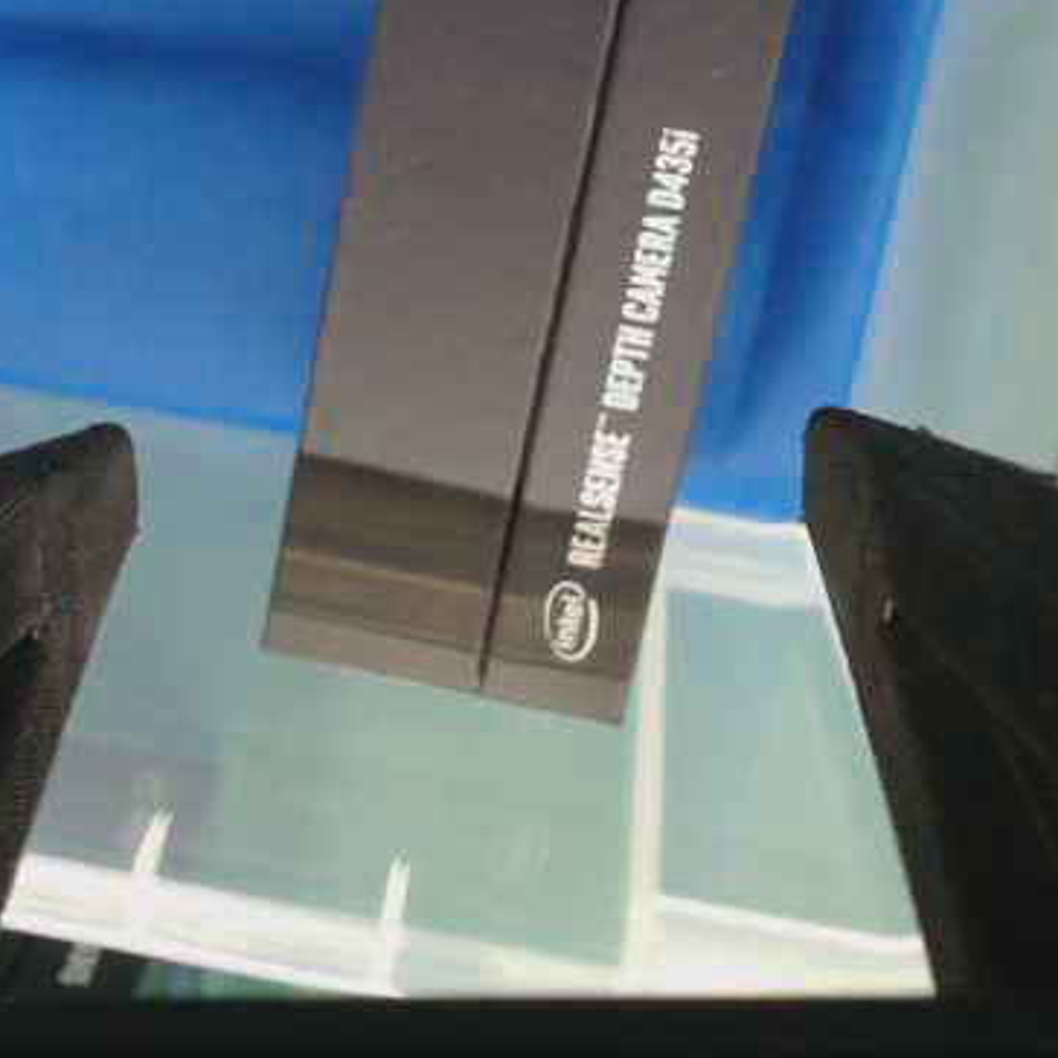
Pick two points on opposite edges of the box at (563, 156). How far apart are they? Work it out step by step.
True span ≈ 5.1 cm
Edges: (362, 113), (749, 196)
Span in the image = √((749 - 362)² + (196 - 113)²) = 396 px
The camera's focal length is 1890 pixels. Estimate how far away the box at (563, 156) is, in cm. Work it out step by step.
Distance = focal length × true span / span in the image = 1890 × 5.1 / 396 = 24.3 cm
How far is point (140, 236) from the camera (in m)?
0.34
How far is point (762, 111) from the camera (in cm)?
24.0
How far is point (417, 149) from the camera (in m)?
0.24
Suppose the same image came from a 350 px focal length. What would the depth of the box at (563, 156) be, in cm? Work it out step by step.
Distance = focal length × true span / span in the image = 350 × 5.1 / 396 = 4.5 cm
